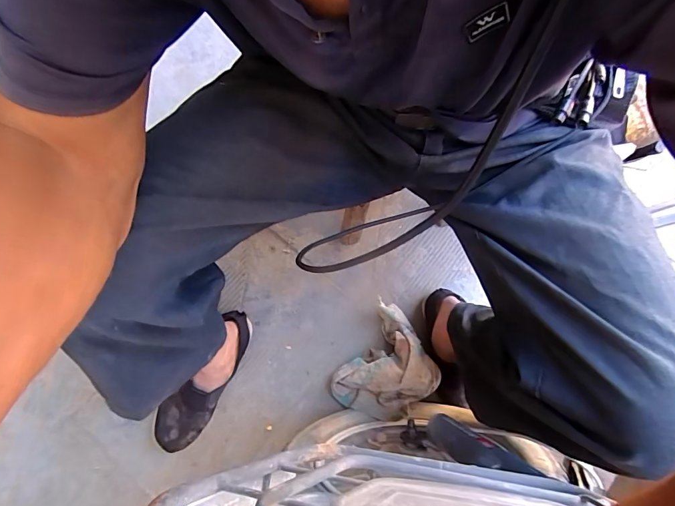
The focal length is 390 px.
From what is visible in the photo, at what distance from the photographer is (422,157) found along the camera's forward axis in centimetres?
40.9

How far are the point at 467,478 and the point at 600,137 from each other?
357 mm

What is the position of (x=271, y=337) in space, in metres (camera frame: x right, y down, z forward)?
(-0.128, 0.163, 0.753)

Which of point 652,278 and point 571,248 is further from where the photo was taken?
point 571,248

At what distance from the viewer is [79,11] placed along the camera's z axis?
0.195 metres

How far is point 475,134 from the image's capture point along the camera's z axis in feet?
1.258

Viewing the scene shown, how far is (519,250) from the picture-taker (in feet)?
1.314

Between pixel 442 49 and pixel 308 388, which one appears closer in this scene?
pixel 442 49

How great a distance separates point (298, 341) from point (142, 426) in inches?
12.24

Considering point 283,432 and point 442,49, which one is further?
point 283,432

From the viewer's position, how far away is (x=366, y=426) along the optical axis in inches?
25.59

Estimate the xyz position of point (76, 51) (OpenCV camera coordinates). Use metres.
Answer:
(-0.137, -0.106, 0.202)

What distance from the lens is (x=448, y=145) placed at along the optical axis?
0.403m

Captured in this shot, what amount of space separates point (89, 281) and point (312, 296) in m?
0.559

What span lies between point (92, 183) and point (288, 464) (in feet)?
0.749

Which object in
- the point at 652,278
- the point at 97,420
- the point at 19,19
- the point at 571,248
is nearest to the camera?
the point at 19,19

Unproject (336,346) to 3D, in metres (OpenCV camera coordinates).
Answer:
(-0.002, 0.182, 0.758)

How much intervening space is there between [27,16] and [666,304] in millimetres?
470

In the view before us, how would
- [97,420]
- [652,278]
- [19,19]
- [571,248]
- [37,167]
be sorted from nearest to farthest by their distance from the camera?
1. [19,19]
2. [37,167]
3. [652,278]
4. [571,248]
5. [97,420]

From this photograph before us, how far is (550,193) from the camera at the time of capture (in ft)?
1.298

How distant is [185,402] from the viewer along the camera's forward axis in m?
0.660

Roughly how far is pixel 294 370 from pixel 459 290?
14.38 inches

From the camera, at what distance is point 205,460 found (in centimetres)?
68.4
